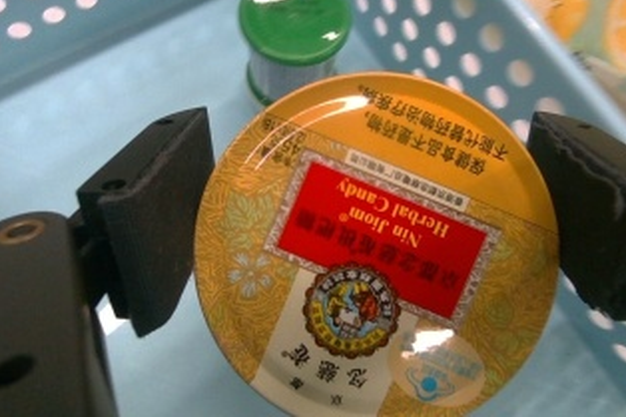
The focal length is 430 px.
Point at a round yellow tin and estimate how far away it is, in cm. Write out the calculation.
Location: (377, 238)
Opposite edges: (196, 243), (557, 243)
Apparent span = 557 - 196 = 361 px
True span ≈ 6.2 cm
Distance = focal length × true span / apparent span = 430 × 6.2 / 361 = 7.4 cm
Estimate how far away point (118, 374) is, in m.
0.166
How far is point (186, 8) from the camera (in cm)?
21.2
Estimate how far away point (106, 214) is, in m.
0.063
